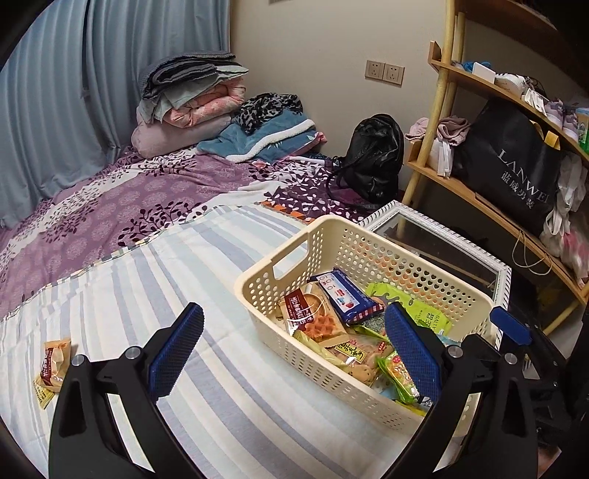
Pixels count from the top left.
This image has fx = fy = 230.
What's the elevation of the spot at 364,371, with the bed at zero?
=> 0.040 metres
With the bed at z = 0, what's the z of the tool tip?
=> 0.172 metres
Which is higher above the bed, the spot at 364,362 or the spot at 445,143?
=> the spot at 445,143
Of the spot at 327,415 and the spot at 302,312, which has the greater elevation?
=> the spot at 302,312
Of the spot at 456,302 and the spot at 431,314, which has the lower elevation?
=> the spot at 431,314
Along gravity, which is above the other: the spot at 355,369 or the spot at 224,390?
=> the spot at 355,369
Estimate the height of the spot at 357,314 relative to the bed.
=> 0.053 metres
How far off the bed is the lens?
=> 0.280 metres
